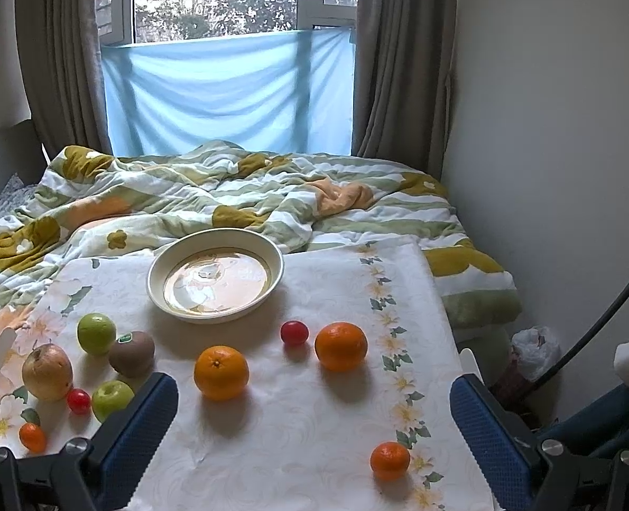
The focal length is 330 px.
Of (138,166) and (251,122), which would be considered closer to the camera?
(138,166)

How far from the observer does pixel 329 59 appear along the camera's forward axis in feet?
4.554

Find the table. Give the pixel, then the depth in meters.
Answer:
(289, 474), 0.252 meters

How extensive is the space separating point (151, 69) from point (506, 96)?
1.584m

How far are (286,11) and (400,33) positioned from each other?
557 millimetres

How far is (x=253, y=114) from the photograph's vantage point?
1523mm

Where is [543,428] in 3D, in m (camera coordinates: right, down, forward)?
(0.636, 0.456, 0.632)

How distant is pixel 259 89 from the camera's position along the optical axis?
1454 millimetres

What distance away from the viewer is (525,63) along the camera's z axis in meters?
0.711

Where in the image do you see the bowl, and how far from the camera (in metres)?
[277, 262], 0.467 metres

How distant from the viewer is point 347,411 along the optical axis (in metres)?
0.311

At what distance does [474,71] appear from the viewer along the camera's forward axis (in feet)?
3.361

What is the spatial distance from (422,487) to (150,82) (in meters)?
1.846

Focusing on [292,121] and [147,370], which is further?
[292,121]

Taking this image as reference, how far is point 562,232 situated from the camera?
667 millimetres

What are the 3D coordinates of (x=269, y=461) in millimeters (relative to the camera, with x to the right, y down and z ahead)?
(-43, 195, 262)

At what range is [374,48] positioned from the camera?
1209 millimetres

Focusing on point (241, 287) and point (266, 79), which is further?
point (266, 79)

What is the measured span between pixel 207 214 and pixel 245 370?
68.7cm
